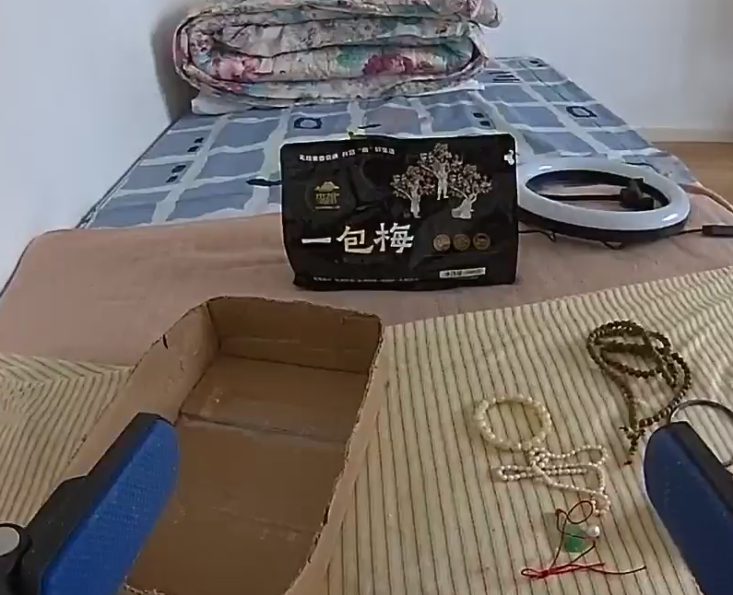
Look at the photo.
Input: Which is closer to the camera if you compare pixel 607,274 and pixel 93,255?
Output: Between pixel 93,255 and pixel 607,274, the nearer to the camera turns out to be pixel 607,274.
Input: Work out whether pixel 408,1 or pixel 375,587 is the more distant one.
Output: Of the pair pixel 408,1 and pixel 375,587, the one farther out is pixel 408,1.
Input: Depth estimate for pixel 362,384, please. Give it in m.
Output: In camera coordinates, pixel 362,384 has a depth of 0.462 m.
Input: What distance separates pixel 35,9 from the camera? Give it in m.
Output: From where the picture was taken, pixel 35,9 is about 0.661 m away.
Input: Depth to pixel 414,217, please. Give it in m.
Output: Pixel 414,217 is at a depth of 0.559 m.
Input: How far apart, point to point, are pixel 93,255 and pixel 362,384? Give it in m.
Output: The estimated distance from pixel 362,384 to pixel 93,255 is 0.432 m.
